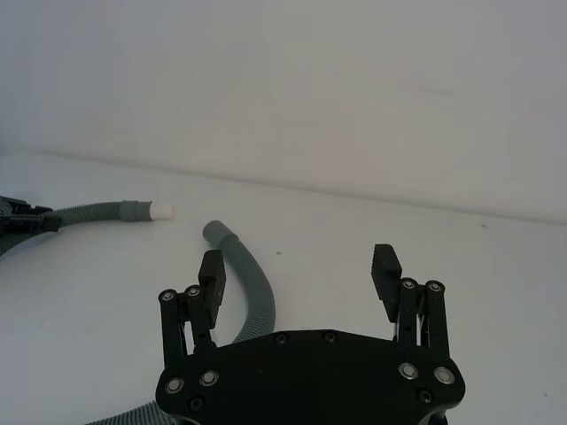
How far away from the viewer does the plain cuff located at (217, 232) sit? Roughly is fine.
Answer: about 15 in
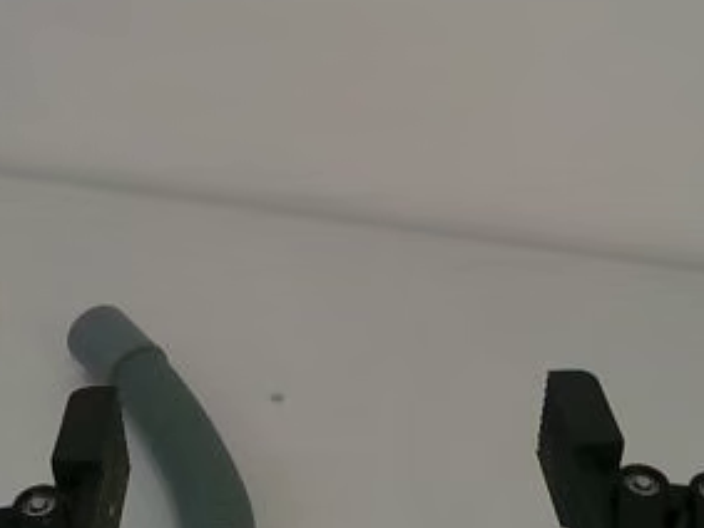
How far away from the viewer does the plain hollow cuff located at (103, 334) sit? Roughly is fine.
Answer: about 14 in
